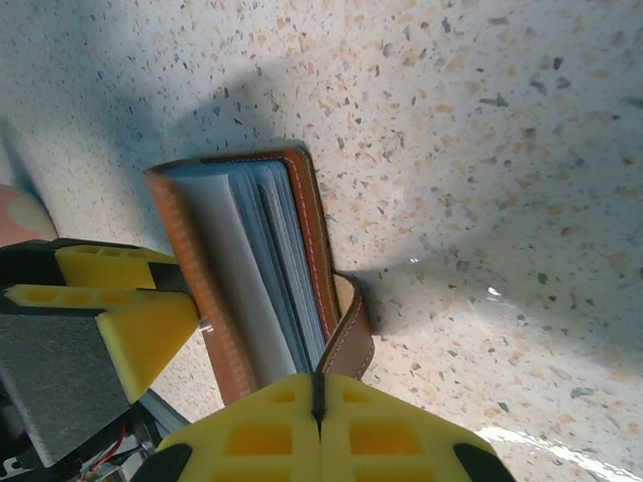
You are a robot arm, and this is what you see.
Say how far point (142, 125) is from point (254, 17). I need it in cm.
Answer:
9.8 cm
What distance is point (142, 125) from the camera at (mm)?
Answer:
191 mm
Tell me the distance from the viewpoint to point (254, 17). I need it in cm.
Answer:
11.7 cm
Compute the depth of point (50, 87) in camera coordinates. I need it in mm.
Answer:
261 mm
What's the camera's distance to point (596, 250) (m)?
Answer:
0.079 m
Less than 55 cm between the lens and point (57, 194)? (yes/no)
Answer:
Yes
